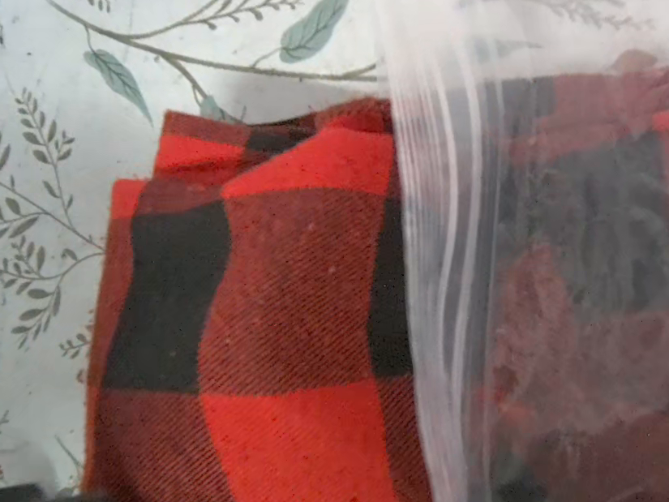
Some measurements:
The camera's distance to the spot at pixel (245, 439) comes out to 13 cm.
The depth of the spot at pixel (246, 479) is 13 cm.
The direct distance between the spot at pixel (593, 16) and the spot at pixel (245, 439) works out to 14 cm.
The Euclidean distance from the spot at pixel (246, 479) to the spot at pixel (274, 279) measures 4 cm.
The spot at pixel (628, 58) and the spot at pixel (362, 343) sit about 11 cm from each other.
